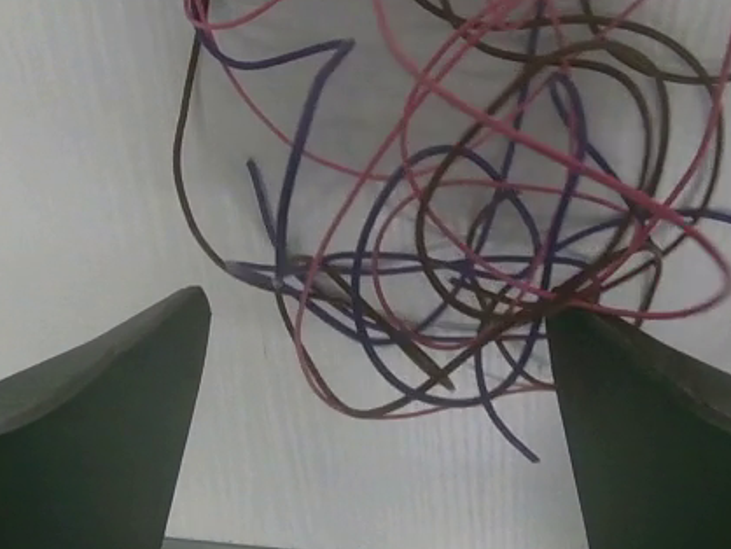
<question>Find out if point (693, 306) is farther than 44 centimetres from the camera</question>
<answer>No</answer>
<question>Find out if point (630, 140) is farther than 10 centimetres from the camera</question>
<answer>Yes</answer>
<question>Find out if point (23, 158) is farther than 8.3 centimetres from the camera</question>
<answer>Yes</answer>
<question>Find out if point (137, 252) is farther than 10 centimetres from the camera</question>
<answer>Yes</answer>
<question>Find out if point (539, 369) is farther than 29 centimetres from the camera</question>
<answer>No</answer>
<question>Find out if point (397, 376) is farther than 10 centimetres from the camera</question>
<answer>Yes</answer>
<question>How far does point (513, 264) lie from the point of view of this shot?</question>
<answer>About 18.5 centimetres</answer>
